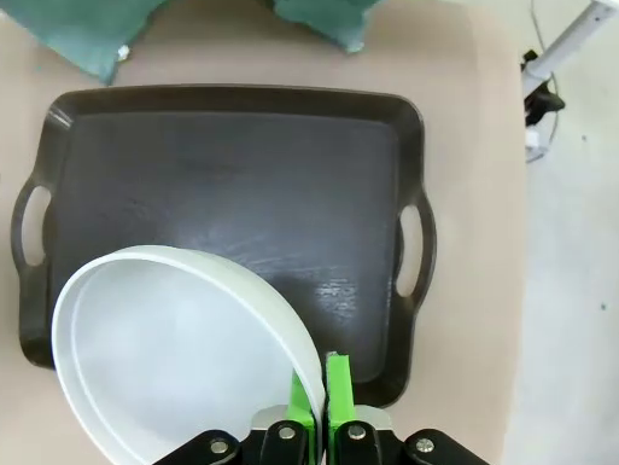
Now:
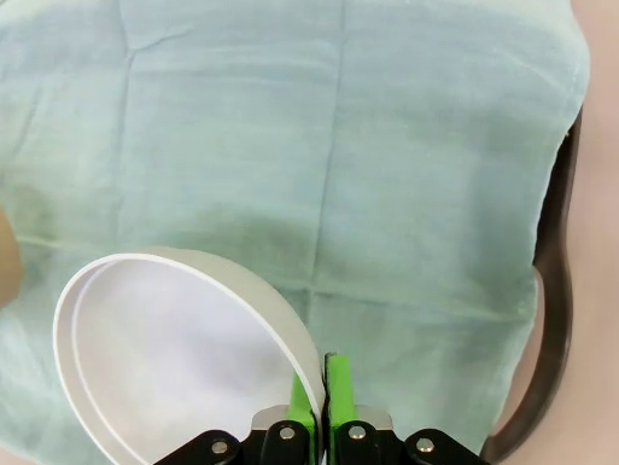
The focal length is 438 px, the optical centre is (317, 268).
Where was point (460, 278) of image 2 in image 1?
[379, 215]
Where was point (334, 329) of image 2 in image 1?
[320, 248]
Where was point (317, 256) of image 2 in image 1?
[309, 213]
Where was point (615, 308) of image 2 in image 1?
[467, 230]
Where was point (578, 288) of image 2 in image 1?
[443, 220]
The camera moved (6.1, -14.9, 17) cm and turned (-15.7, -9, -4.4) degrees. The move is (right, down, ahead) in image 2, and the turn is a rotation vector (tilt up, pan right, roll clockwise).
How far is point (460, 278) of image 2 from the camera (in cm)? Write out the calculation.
Match in image 1: (379, 215)
Lens distortion: small
With the camera's turn undone = (379, 215) rotated by (15.7, 9, 4.4) degrees = (469, 89)
Parallax in y = 89 - 278 = -189 px
Pixels from centre = 89 - 268 = -179 px
Depth = (focal length · move down - pixels from centre · move ahead) / parallax = (438 · (-14.9) - (-179) · 17) / (-189) = (-6526.2 - (-3043)) / (-189) = -3483.2 / (-189) = 18.4 cm
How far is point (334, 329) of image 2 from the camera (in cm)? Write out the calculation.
Match in image 1: (320, 248)
Lens distortion: small
With the camera's turn undone = (320, 248) rotated by (15.7, 9, 4.4) degrees = (398, 125)
Parallax in y = 125 - 329 = -204 px
Pixels from centre = 125 - 268 = -143 px
Depth = (focal length · move down - pixels from centre · move ahead) / parallax = (438 · (-14.9) - (-143) · 17) / (-204) = (-6526.2 - (-2431)) / (-204) = -4095.2 / (-204) = 20.1 cm
